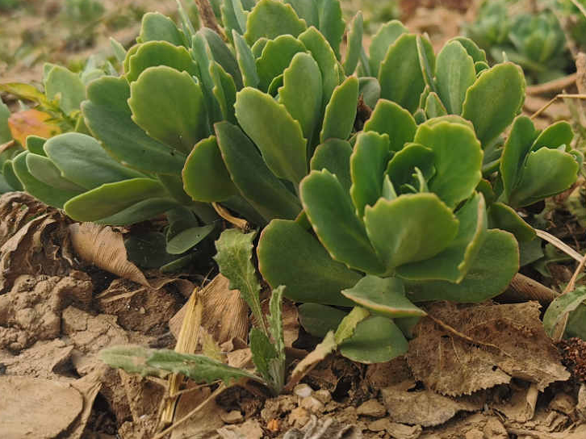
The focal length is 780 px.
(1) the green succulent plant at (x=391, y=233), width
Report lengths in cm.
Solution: around 8.1 cm
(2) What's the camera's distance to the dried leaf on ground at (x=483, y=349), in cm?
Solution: around 29.6 cm
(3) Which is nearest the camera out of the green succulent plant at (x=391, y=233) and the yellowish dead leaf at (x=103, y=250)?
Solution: the green succulent plant
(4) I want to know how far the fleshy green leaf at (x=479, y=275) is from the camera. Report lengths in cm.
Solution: around 27.7 cm
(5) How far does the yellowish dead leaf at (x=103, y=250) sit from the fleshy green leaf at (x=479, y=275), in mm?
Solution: around 155 mm
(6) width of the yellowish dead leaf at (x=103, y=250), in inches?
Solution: around 0.6 in
